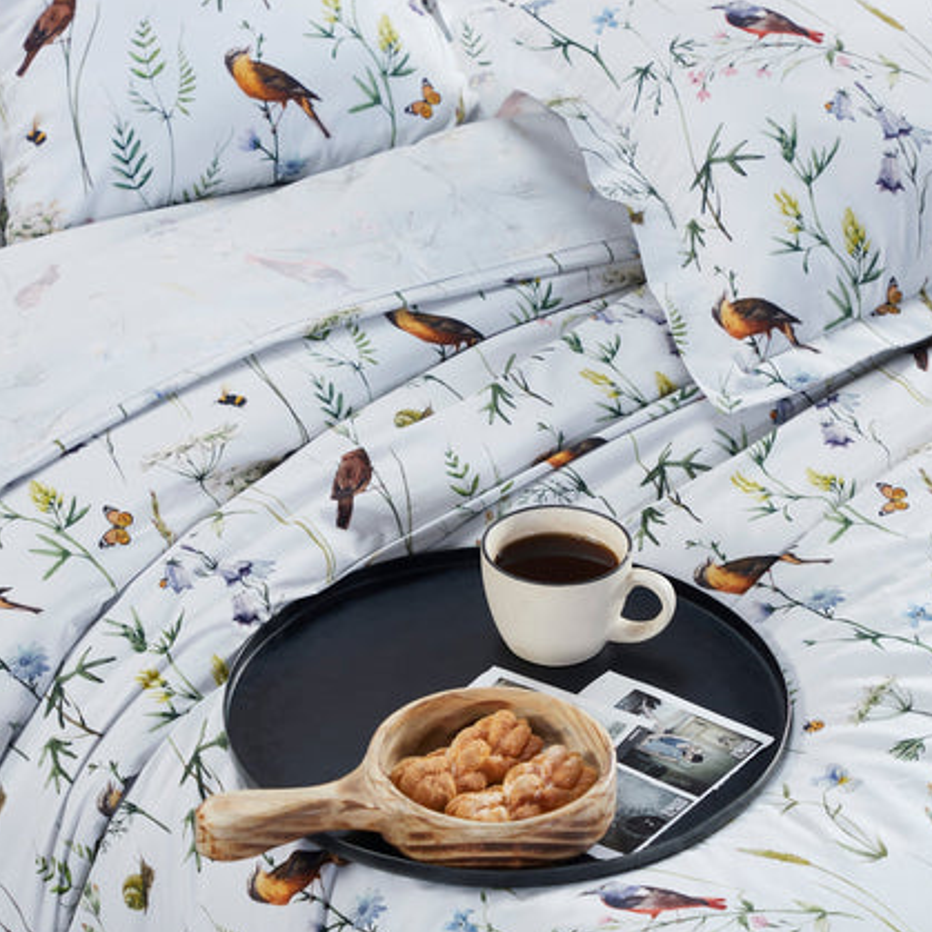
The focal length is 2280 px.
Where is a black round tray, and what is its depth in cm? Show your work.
Pixel: (452, 643)
Endpoints: (230, 679), (790, 706)
Size in pixels = √((790 - 230)² + (706 - 679)²) = 561 px
Actual size ≈ 37.4 cm
Distance = focal length · actual size / size in pixels = 2280 · 37.4 / 561 = 152.0 cm
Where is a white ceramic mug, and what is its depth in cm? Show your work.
Pixel: (568, 603)
Endpoints: (481, 563), (670, 619)
Size in pixels = √((670 - 481)² + (619 - 563)²) = 197 px
Actual size ≈ 12.8 cm
Distance = focal length · actual size / size in pixels = 2280 · 12.8 / 197 = 148.1 cm
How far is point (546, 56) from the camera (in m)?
2.011
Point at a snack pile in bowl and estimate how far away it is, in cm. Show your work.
Pixel: (494, 772)
Endpoints: (390, 777), (597, 770)
Size in pixels = √((597 - 390)² + (777 - 770)²) = 207 px
Actual size ≈ 12.2 cm
Distance = focal length · actual size / size in pixels = 2280 · 12.2 / 207 = 134.4 cm
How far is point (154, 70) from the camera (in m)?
2.015
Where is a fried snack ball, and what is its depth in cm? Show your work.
Pixel: (499, 744)
Endpoints: (452, 752), (539, 737)
Size in pixels = √((539 - 452)² + (752 - 737)²) = 88 px
Actual size ≈ 5.3 cm
Distance = focal length · actual size / size in pixels = 2280 · 5.3 / 88 = 137.3 cm
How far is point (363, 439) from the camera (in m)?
1.735
